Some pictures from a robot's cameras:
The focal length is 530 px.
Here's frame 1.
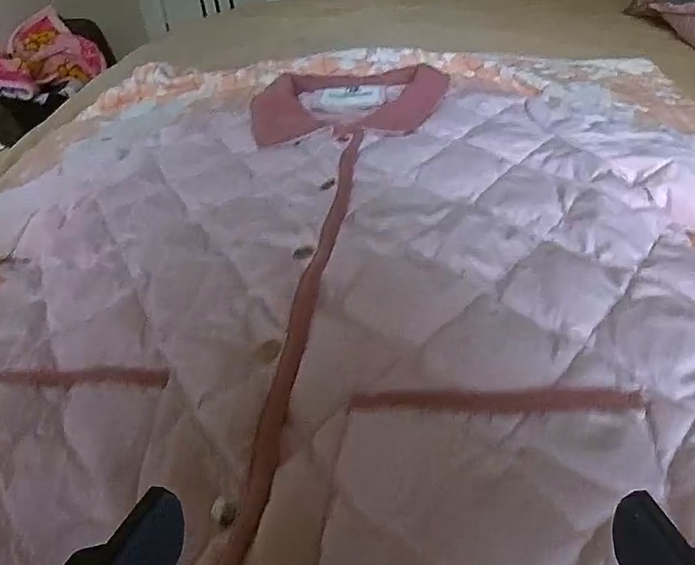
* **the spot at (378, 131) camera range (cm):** 48.4
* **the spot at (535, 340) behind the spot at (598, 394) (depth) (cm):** 3.4
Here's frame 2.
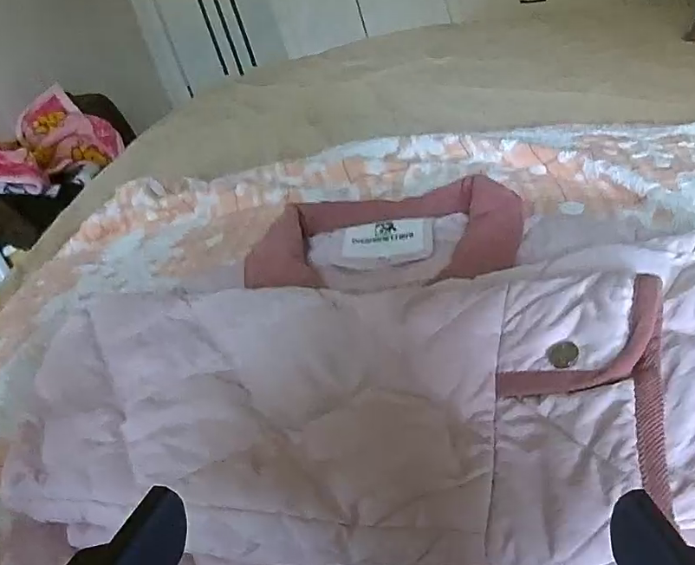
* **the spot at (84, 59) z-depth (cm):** 243.5
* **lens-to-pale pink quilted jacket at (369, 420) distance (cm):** 23.8
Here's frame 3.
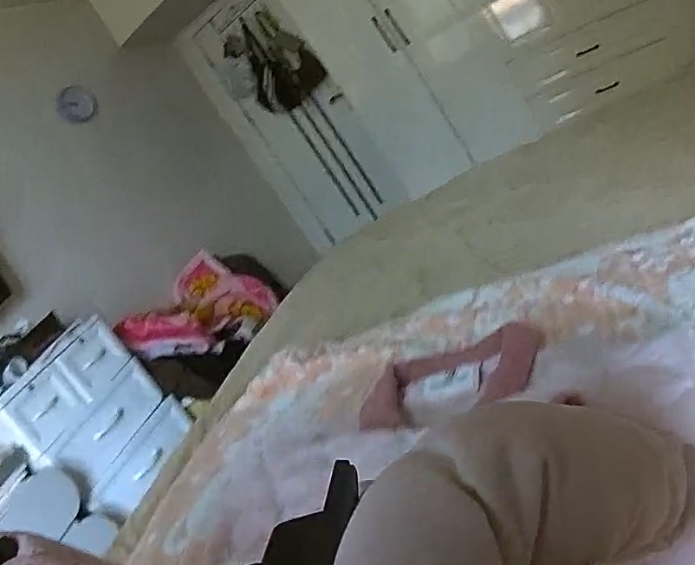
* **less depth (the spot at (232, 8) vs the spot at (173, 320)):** spot at (173, 320)
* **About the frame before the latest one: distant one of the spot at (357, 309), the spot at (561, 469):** spot at (357, 309)
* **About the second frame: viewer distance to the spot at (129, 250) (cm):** 64.7
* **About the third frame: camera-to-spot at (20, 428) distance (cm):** 136.1
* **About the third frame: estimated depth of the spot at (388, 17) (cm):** 241.7
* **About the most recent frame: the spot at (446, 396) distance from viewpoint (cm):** 59.5
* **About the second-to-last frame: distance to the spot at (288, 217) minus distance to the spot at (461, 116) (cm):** -24.5
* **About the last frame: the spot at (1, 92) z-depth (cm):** 206.2
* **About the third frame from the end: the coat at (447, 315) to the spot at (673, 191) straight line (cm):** 22.4
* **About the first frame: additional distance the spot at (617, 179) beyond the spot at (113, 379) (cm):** 8.1
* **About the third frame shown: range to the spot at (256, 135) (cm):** 354.6
